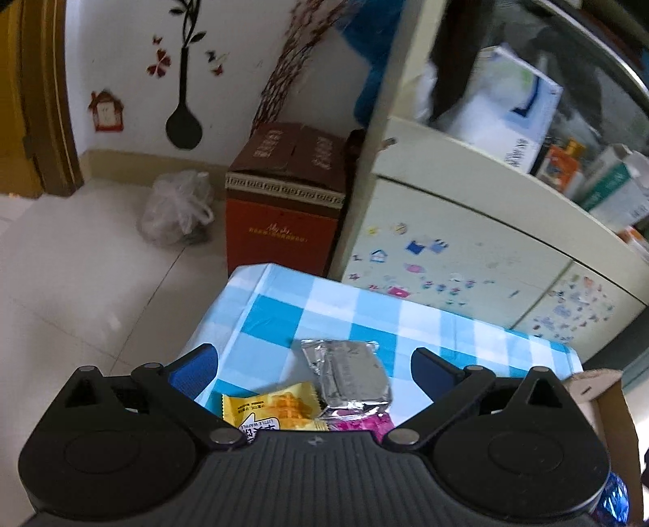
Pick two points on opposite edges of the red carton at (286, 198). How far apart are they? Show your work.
Actual span ~ 20.9 cm
Edge pixels: (226, 197), (344, 200)
Span in the image = sqrt((344 - 226)**2 + (200 - 197)**2) = 118 px
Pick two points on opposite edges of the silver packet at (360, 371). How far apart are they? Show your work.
Actual span ~ 6.0 cm
Edge pixels: (318, 382), (383, 366)
Span in the image = sqrt((383 - 318)**2 + (382 - 366)**2) = 67 px
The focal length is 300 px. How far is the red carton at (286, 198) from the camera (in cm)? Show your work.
Depth = focal length * actual span / span in the image = 300 * 20.9 / 118 = 53.1 cm
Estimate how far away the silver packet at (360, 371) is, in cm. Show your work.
Depth = focal length * actual span / span in the image = 300 * 6.0 / 67 = 26.9 cm
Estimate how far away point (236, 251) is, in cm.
60.2
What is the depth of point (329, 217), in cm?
52.5
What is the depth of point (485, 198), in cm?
25.2
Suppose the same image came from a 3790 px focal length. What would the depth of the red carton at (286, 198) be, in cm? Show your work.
Depth = focal length * actual span / span in the image = 3790 * 20.9 / 118 = 671.3 cm
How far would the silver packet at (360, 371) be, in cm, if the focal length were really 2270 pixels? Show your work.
Depth = focal length * actual span / span in the image = 2270 * 6.0 / 67 = 203.3 cm
